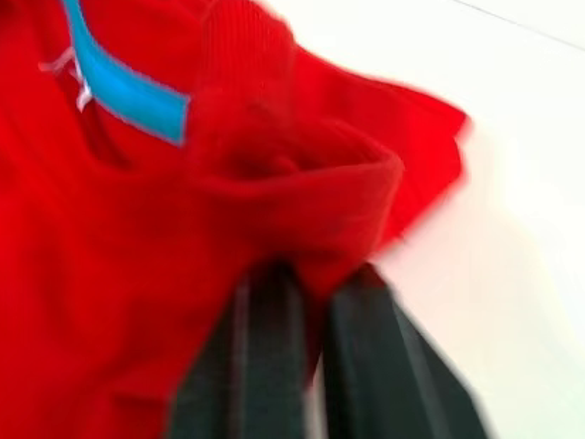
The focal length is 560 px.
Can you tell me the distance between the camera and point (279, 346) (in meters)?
0.067

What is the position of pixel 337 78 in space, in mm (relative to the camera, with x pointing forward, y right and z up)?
(149, 12, 38)

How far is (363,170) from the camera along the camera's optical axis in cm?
7.5

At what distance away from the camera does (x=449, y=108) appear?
0.154 metres

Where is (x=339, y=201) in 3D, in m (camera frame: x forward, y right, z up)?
(0.075, 0.006, 0.002)

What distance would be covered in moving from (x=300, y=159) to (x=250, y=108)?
0.036 ft

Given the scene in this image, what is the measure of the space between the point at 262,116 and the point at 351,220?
0.021 meters

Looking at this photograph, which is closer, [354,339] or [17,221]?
[354,339]

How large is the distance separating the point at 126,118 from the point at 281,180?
8.3cm

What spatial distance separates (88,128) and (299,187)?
0.317 ft

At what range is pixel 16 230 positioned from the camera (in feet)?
0.443

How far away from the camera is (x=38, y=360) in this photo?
0.117 m

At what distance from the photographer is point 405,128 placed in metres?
0.143

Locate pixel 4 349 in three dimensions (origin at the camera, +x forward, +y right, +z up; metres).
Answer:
(0.118, -0.063, -0.029)

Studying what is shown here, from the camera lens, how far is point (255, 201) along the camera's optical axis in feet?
0.246

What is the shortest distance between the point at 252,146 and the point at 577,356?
0.091 meters

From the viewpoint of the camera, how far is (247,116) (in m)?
0.082

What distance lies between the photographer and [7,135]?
14.8 centimetres

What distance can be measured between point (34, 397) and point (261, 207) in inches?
2.88

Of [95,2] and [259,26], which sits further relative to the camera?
[95,2]
